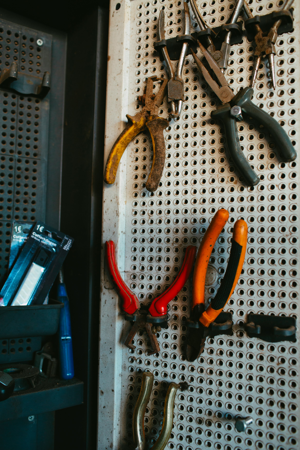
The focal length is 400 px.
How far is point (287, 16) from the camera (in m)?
0.48
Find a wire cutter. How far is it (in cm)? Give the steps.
Location: (225, 286)
Edge pixels: (190, 360), (228, 213)
Size in the image = sqrt((228 - 190)^2 + (360 - 213)^2) = 152 px
True size ≈ 18.3 cm
Depth = focal length * true size / size in the image = 400 * 18.3 / 152 = 48.2 cm
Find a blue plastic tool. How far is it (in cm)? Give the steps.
Location: (65, 333)
Edge pixels: (60, 270), (68, 379)
Size in the image = sqrt((68 - 60)^2 + (379 - 270)^2) = 109 px
True size ≈ 16.4 cm
Depth = focal length * true size / size in the image = 400 * 16.4 / 109 = 60.2 cm
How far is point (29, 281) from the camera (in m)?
0.59
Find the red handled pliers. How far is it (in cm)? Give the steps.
Location: (156, 304)
Edge pixels: (135, 348), (189, 245)
Size in the image = sqrt((189 - 135)^2 + (348 - 245)^2) = 116 px
True size ≈ 15.7 cm
Depth = focal length * true size / size in the image = 400 * 15.7 / 116 = 54.1 cm
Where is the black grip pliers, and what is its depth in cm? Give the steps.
Location: (235, 112)
Edge pixels: (198, 42), (286, 160)
Size in the image = sqrt((286 - 198)^2 + (160 - 42)^2) = 147 px
True size ≈ 18.3 cm
Depth = focal length * true size / size in the image = 400 * 18.3 / 147 = 49.8 cm
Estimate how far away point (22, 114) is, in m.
0.65
